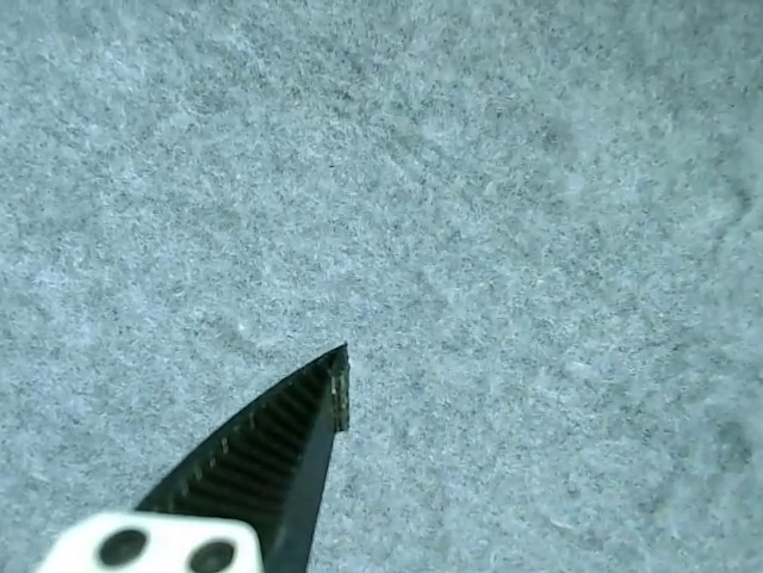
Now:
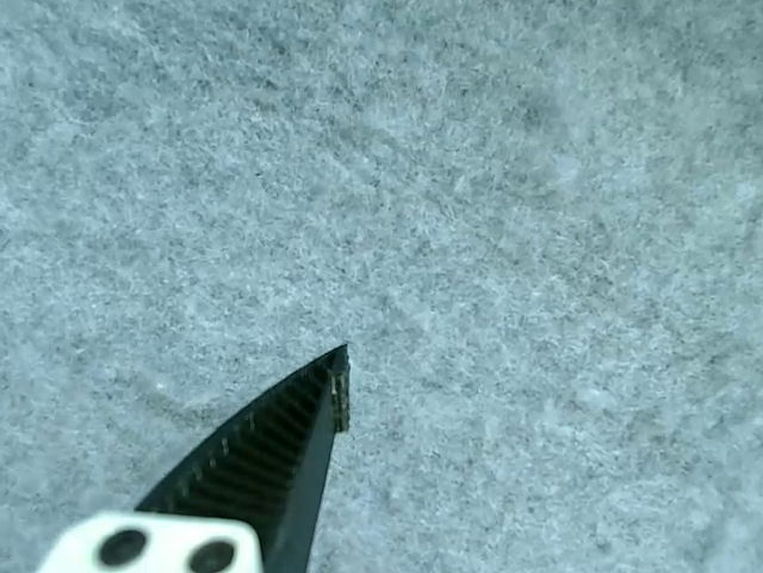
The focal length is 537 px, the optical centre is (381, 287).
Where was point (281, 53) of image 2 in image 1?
[358, 72]
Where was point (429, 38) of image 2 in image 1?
[475, 71]
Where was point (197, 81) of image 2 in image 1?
[290, 89]
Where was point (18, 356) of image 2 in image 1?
[128, 295]
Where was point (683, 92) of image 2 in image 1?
[672, 129]
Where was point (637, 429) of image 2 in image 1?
[610, 398]
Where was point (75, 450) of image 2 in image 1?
[164, 374]
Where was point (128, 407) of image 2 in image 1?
[209, 343]
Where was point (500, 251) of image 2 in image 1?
[514, 244]
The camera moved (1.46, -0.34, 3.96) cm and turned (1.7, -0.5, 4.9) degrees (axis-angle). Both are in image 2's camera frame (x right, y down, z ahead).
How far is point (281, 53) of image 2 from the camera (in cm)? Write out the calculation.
Match in image 1: (358, 72)
Lens distortion: small
Without the rotation = (358, 72) rotated by (-1.7, 0.5, -4.9) degrees = (346, 93)
Shift in x = 346 − 281 = 65 px
Pixels from centre = 346 − 381 = -35 px
Depth = (focal length × move right − pixels from centre × move ahead) / shift = (537 × 1.46 − (-35) × 3.96) / 65 = (784.02 − (-138.6)) / 65 = 922.62 / 65 = 14.2 cm
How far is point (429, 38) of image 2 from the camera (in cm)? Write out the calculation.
Match in image 1: (475, 71)
Lens distortion: small
Without the rotation = (475, 71) rotated by (-1.7, 0.5, -4.9) degrees = (461, 82)
Shift in y = 82 − 38 = 44 px
Pixels from centre = 82 − 287 = -205 px
Depth = (focal length × move down − pixels from centre × move ahead) / shift = (537 × (-0.34) − (-205) × 3.96) / 44 = (-182.58 − (-811.8)) / 44 = 629.22 / 44 = 14.3 cm
